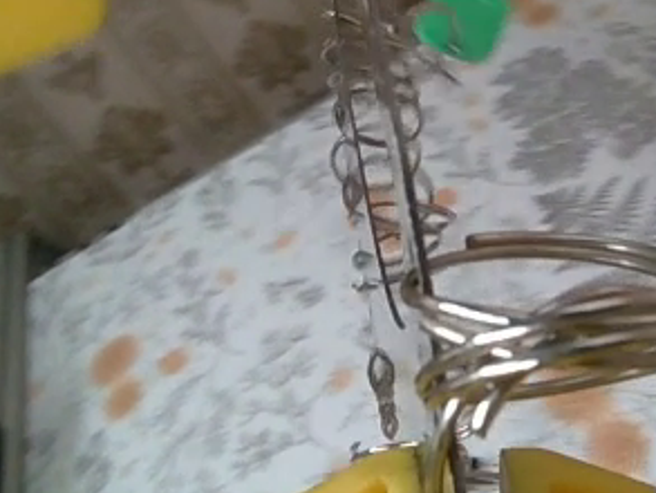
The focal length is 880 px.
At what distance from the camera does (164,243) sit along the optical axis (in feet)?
2.273

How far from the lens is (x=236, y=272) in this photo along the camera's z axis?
62.6 cm

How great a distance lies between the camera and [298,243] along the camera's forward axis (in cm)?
61.3

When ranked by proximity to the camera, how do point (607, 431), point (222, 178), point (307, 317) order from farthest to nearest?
point (222, 178) > point (307, 317) > point (607, 431)

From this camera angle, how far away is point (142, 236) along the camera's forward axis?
2.347 feet

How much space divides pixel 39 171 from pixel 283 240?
273 mm

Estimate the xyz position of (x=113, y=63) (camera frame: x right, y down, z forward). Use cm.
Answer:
(-17.5, -15.1, 74.2)

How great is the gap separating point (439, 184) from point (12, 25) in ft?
1.327

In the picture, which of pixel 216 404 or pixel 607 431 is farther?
pixel 216 404

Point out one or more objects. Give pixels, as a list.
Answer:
- keyring (592, 317)
- green key (462, 19)

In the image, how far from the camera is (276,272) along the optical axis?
0.606 metres

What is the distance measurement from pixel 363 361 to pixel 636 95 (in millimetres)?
243

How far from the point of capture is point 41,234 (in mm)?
822

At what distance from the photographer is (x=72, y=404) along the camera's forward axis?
24.45 inches

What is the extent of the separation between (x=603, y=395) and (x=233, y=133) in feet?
1.566

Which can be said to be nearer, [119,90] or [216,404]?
[216,404]

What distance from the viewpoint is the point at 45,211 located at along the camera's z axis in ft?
2.657

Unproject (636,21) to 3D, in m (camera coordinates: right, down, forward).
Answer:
(0.219, -0.160, 0.589)
